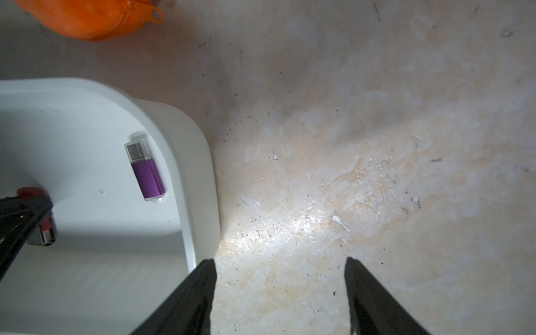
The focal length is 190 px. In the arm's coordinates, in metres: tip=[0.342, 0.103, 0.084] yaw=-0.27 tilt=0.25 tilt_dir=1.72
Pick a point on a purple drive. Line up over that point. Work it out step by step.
Purple drive: at (146, 169)
Spot straight below the gripper: (282, 204)
Offset right in the picture ≈ -0.117 m
Offset up in the picture ≈ 0.030 m
Picture right, in the arm's axes = (cos(yaw), sin(yaw)) = (cos(-0.27), sin(-0.27)) = (0.964, -0.267)
Picture up, in the arm's axes = (-sin(yaw), cos(yaw)) = (0.267, 0.964)
Move = offset right × picture right + offset up × picture up = -0.117 × (0.964, -0.267) + 0.030 × (0.267, 0.964) = (-0.105, 0.060) m
New position = tip + move = (0.342, 0.103) + (-0.105, 0.060) = (0.237, 0.163) m
Length of the move = √((-0.105)² + 0.060²) = 0.121 m
Lined up before the move (within 0.02 m)? 0.121 ≥ 0.02, so no
